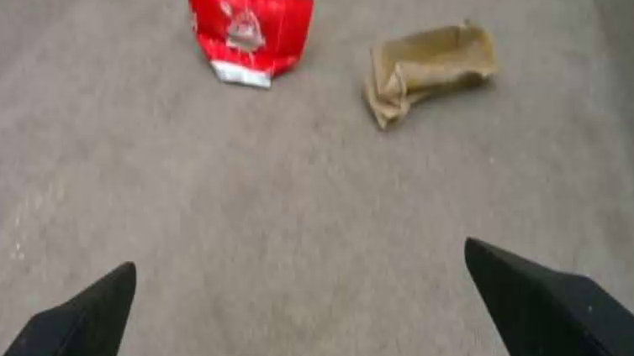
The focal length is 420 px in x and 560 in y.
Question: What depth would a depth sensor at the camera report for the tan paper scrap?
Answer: 19.4 inches.

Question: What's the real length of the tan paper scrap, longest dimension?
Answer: 6.7 inches.

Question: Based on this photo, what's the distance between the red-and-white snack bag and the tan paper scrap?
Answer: 8.8 inches.

